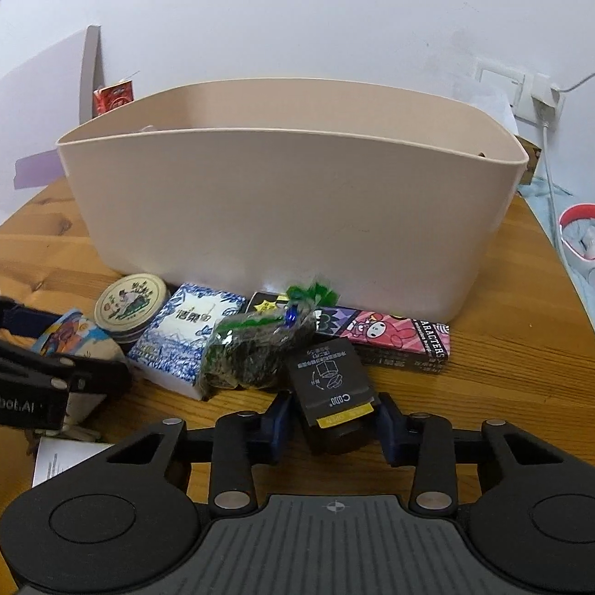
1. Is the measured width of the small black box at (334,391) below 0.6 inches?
No.
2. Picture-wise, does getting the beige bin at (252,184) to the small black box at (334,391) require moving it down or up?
down
